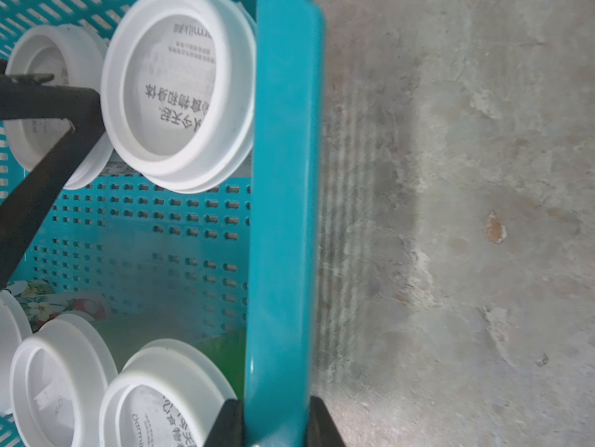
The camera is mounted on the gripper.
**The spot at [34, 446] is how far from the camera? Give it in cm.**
Approximately 16.4 cm

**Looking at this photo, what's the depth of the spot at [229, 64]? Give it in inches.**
Approximately 4.2 in

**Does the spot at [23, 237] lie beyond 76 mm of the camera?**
Yes

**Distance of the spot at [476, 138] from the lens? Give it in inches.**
Approximately 6.1 in

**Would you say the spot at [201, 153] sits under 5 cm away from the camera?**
No

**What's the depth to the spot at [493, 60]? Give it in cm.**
Approximately 15.2 cm

